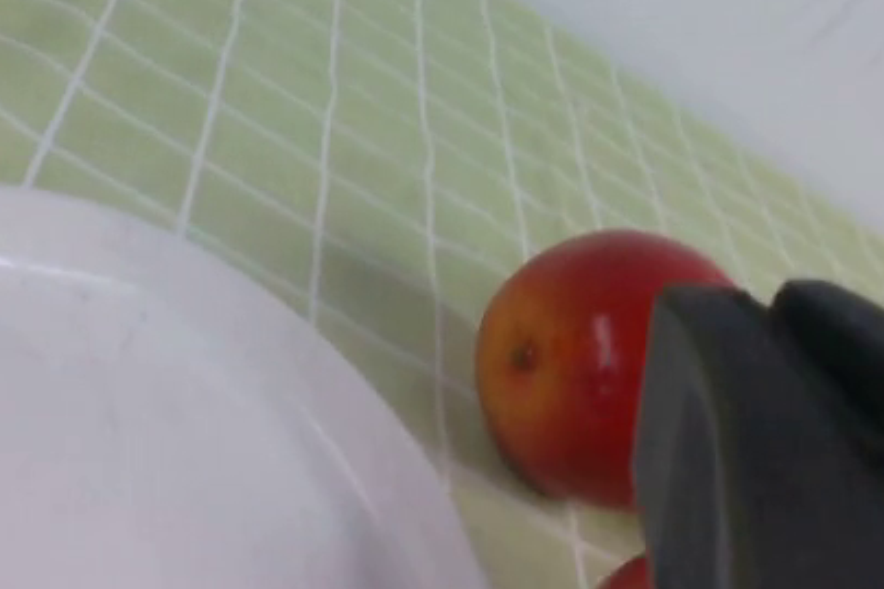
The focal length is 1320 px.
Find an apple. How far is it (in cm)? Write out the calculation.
Pixel: (567, 360)
Edges: (527, 482), (637, 231)
Span in the image = √((637 − 527)² + (482 − 231)²) = 274 px
True span ≈ 8.0 cm
Depth = focal length × true span / span in the image = 1320 × 8.0 / 274 = 38.5 cm
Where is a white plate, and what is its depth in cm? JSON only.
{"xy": [44, 417], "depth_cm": 30.5}
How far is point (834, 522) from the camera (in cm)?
7.4
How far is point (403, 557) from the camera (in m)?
0.332
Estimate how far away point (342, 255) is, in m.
0.443
